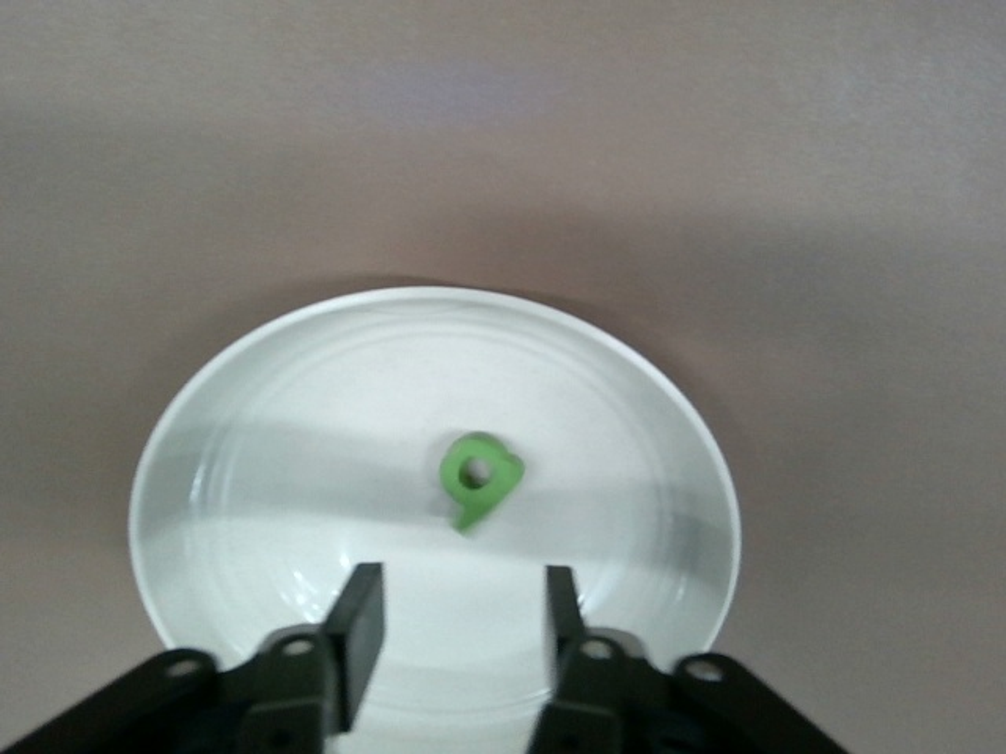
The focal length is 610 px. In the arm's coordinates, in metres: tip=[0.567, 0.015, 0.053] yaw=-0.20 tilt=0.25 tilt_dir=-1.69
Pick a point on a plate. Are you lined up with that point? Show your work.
Plate: pixel (288, 472)
Spot straight below the gripper: (471, 502)
Error right in the image ≈ -0.061 m
Error up in the image ≈ 0.012 m
Image right, in the arm's axes = (cos(yaw), sin(yaw)) = (cos(-0.20), sin(-0.20)) = (0.980, -0.199)
Image up, in the arm's axes = (-sin(yaw), cos(yaw)) = (0.199, 0.980)
Move = error right × image right + error up × image up = -0.061 × (0.980, -0.199) + 0.012 × (0.199, 0.980) = (-0.057, 0.024) m
Goal = tip + move = (0.567, 0.015) + (-0.057, 0.024) = (0.510, 0.039) m
Length of the move = √((-0.057)² + 0.024²) = 0.062 m
Lined up (within 0.02 m)? 0.062 ≥ 0.02, so no
